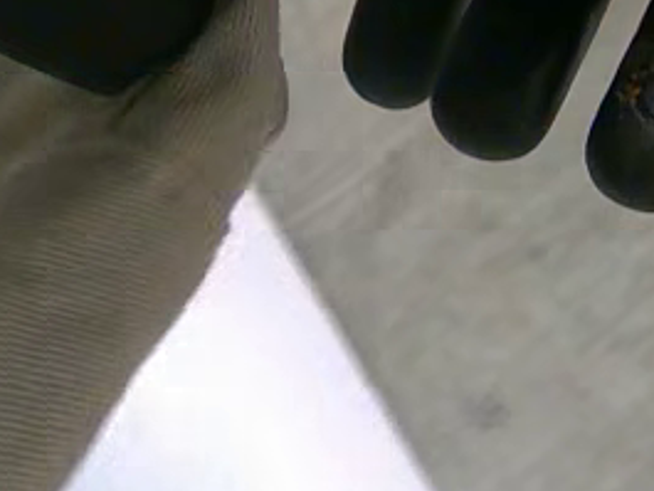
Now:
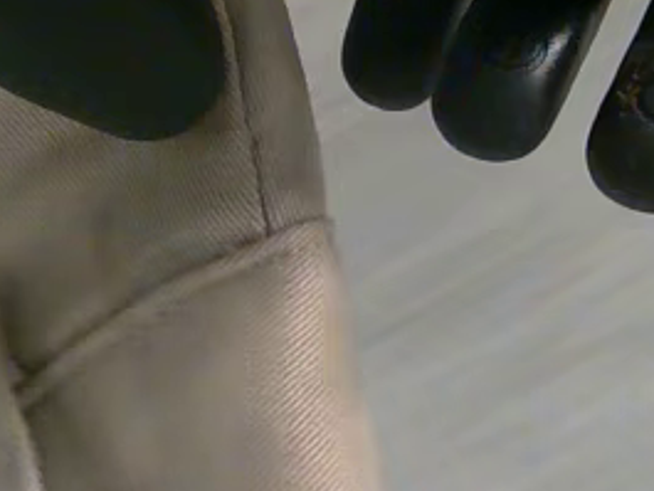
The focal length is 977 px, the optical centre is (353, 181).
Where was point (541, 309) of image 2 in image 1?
[649, 236]
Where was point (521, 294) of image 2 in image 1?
[631, 224]
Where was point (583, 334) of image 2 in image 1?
out of view
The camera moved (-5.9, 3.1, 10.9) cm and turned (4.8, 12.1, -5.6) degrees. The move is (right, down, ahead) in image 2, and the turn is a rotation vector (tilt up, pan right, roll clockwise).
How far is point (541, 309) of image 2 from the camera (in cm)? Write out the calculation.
In image 1: (649, 236)
Lens distortion: small
Corrected for the turn = (649, 236) rotated by (-4.8, -12.1, 5.6) degrees = (426, 333)
Parallax in x = 426 − 541 = -115 px
Pixels from centre = 426 − 353 = 73 px
Depth = (focal length × move right − pixels from centre × move ahead) ÷ parallax = (977 × (-5.9) − 73 × 10.9) ÷ (-115) = (-5764.3 − 795.7) ÷ (-115) = -6560 ÷ (-115) = 57.0 cm
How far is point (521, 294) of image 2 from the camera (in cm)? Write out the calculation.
In image 1: (631, 224)
Lens distortion: small
Corrected for the turn = (631, 224) rotated by (-4.8, -12.1, 5.6) degrees = (410, 320)
Parallax in x = 410 − 521 = -111 px
Pixels from centre = 410 − 353 = 57 px
Depth = (focal length × move right − pixels from centre × move ahead) ÷ parallax = (977 × (-5.9) − 57 × 10.9) ÷ (-111) = (-5764.3 − 621.3) ÷ (-111) = -6385.6 ÷ (-111) = 57.5 cm
